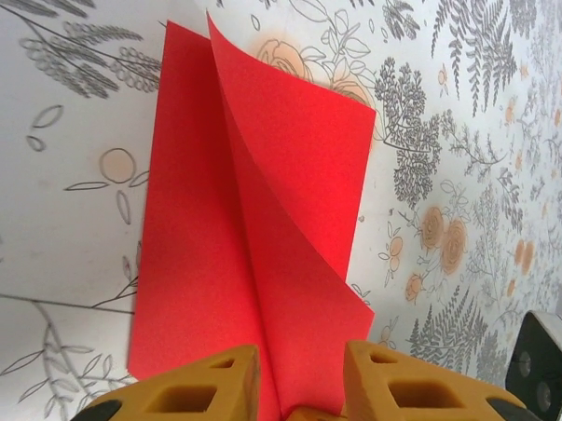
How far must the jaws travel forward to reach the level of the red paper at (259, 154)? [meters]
0.057
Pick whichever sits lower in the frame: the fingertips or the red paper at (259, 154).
the fingertips
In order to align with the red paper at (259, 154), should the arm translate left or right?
left
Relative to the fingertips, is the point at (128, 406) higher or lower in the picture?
lower
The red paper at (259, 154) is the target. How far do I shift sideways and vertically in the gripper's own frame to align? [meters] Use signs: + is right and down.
-0.015, -0.039
